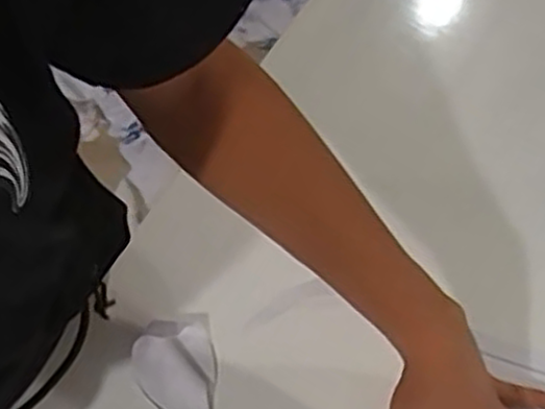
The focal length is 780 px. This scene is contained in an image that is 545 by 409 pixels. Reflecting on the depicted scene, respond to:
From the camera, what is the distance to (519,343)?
1.995 feet

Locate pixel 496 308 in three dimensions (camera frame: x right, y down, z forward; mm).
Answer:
(175, 81, 619)

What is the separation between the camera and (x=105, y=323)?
1.912 feet

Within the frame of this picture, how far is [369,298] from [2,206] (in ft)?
0.834

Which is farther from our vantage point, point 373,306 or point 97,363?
point 97,363

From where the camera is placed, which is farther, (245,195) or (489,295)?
(489,295)

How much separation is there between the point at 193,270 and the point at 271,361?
0.093 m

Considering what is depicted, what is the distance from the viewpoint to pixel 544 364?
0.602 metres

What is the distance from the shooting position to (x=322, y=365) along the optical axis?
58.6 cm

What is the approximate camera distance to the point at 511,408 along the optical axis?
570mm

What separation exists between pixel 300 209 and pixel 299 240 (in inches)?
0.87

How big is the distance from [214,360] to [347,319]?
0.342 feet

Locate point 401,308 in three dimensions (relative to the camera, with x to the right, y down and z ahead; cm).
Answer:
(8.0, 6.4, 48.7)

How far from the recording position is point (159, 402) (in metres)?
0.571

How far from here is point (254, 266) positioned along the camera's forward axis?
605 mm

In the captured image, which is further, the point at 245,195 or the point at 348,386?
the point at 348,386

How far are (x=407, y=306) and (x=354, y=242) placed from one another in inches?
2.05

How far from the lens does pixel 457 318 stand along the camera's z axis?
494 mm

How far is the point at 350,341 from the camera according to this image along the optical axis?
58.4 centimetres

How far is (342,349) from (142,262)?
17.1cm

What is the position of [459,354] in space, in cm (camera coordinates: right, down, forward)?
(11.7, 9.4, 49.7)
